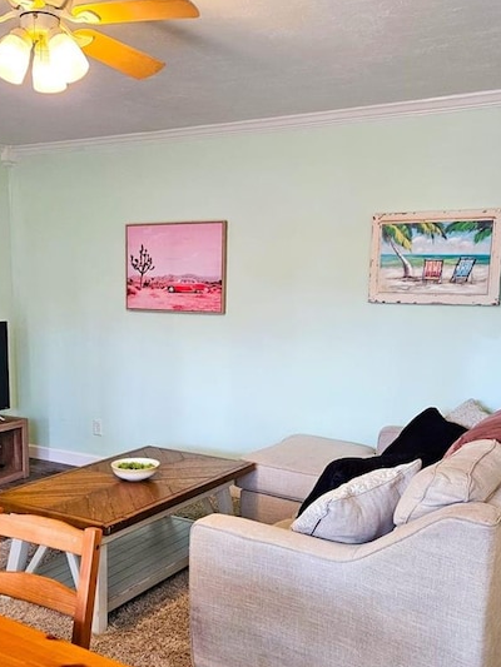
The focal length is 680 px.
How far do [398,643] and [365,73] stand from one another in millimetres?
2661

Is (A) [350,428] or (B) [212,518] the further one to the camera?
(A) [350,428]

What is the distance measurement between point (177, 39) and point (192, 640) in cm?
242

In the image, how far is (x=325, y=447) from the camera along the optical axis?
3.94 metres

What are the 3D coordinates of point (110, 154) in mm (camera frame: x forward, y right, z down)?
(5023, -1028, -1302)

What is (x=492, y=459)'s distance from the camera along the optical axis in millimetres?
2182

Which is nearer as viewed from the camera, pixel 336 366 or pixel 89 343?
pixel 336 366

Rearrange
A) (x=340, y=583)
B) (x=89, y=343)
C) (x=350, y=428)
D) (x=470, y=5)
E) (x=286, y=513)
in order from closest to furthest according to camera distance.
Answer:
(x=340, y=583)
(x=470, y=5)
(x=286, y=513)
(x=350, y=428)
(x=89, y=343)

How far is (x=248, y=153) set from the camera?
178 inches

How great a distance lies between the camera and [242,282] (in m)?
4.59

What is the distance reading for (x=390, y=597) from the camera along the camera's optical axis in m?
1.92

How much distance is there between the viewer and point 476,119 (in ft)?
12.8

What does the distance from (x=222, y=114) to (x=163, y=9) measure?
2.15 metres

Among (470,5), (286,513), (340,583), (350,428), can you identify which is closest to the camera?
(340,583)

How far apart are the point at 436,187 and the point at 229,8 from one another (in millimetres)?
1790

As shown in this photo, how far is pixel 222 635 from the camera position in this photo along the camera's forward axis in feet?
7.21

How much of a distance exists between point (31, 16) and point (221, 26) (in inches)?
34.2

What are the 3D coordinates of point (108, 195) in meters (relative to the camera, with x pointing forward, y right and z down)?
(5.07, -1.06, -1.02)

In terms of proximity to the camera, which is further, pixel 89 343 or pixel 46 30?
pixel 89 343

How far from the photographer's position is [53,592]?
5.16 feet

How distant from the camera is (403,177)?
4084 mm

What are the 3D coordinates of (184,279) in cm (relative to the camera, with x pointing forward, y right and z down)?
(478, -47, -37)

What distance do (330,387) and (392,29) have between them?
2.12 metres
